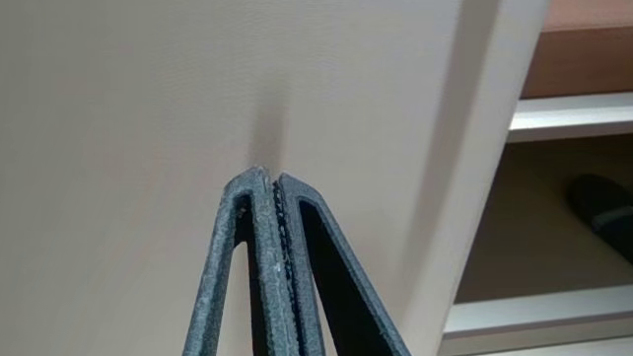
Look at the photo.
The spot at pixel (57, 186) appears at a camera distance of 511 millimeters.
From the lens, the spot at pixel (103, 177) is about 520 millimeters away.
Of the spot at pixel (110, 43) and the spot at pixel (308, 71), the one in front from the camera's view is the spot at pixel (110, 43).
